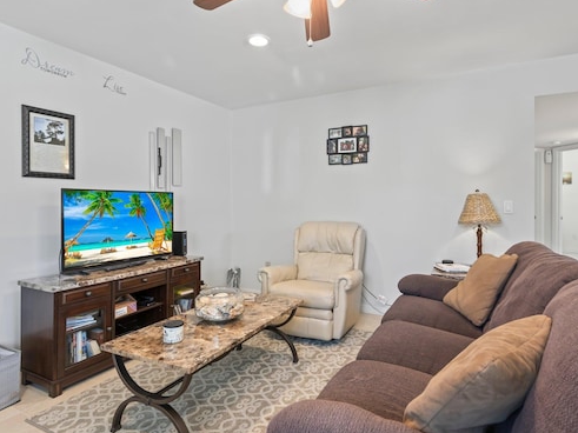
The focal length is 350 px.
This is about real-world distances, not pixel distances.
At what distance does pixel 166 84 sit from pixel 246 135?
3.80ft

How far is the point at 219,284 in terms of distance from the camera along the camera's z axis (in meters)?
4.38

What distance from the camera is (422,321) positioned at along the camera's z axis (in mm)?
2140

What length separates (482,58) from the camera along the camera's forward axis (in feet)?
9.44

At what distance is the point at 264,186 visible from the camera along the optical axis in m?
4.34

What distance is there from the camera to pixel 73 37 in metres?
2.58

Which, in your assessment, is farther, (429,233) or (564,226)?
(564,226)

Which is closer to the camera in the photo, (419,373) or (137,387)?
(419,373)

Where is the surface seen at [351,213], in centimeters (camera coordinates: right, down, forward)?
(69, -4, 382)

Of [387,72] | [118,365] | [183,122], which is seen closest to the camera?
[118,365]

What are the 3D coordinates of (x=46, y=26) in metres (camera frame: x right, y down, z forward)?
(-1.67, -1.32, 2.43)

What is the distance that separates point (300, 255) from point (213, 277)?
49.1 inches

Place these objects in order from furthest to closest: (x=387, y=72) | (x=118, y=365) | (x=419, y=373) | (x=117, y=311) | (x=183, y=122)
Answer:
1. (x=183, y=122)
2. (x=387, y=72)
3. (x=117, y=311)
4. (x=118, y=365)
5. (x=419, y=373)

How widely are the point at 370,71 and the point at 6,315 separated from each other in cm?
344

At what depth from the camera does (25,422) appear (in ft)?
6.53

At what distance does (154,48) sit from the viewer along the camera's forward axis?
2763 millimetres

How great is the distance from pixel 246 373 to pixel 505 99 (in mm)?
3167

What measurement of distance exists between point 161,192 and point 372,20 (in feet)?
7.44

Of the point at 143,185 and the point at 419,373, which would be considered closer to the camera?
the point at 419,373

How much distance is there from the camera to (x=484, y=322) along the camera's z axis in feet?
6.41

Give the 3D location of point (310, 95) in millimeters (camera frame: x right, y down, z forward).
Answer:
(247, -1383, 3944)

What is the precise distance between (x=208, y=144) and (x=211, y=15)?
2.04 m

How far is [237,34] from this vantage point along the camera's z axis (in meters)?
2.51
